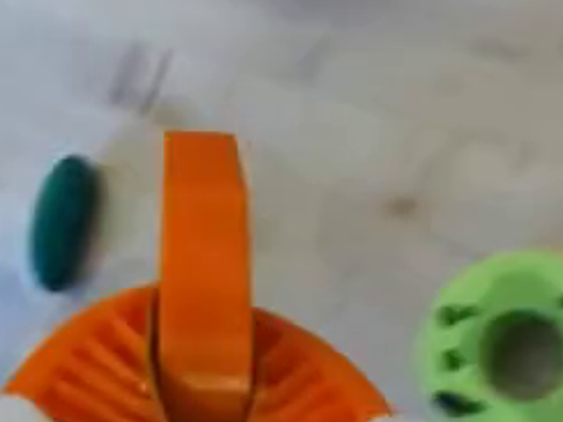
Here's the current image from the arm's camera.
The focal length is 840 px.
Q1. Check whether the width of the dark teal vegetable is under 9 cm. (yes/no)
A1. yes

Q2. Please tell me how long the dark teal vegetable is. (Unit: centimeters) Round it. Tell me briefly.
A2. I make the dark teal vegetable about 9 cm.

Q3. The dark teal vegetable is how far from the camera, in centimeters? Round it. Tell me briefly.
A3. I'd estimate 54 cm.

